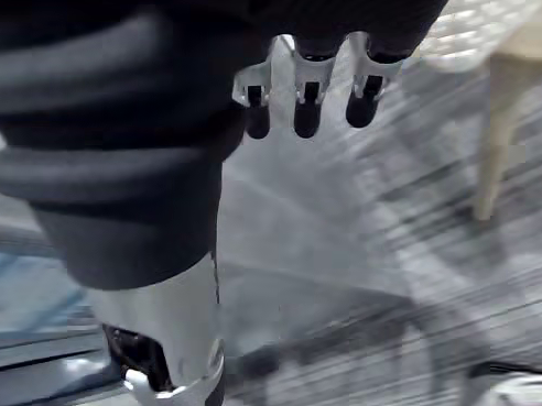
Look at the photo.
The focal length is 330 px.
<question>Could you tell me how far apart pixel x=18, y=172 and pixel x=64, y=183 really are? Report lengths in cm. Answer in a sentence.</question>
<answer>The distance of pixel x=18, y=172 from pixel x=64, y=183 is about 0.8 centimeters.</answer>
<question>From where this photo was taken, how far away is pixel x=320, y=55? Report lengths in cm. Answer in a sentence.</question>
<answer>Looking through the camera, pixel x=320, y=55 is about 10.8 centimeters away.</answer>
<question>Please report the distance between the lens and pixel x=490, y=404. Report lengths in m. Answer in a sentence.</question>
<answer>The range from the camera to pixel x=490, y=404 is 0.490 meters.</answer>
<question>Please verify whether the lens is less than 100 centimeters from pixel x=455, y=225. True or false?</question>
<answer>True</answer>
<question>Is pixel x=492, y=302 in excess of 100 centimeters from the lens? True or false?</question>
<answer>False</answer>
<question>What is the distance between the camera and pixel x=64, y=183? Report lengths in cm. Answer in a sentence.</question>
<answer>Measured from the camera, pixel x=64, y=183 is 6.3 centimeters away.</answer>
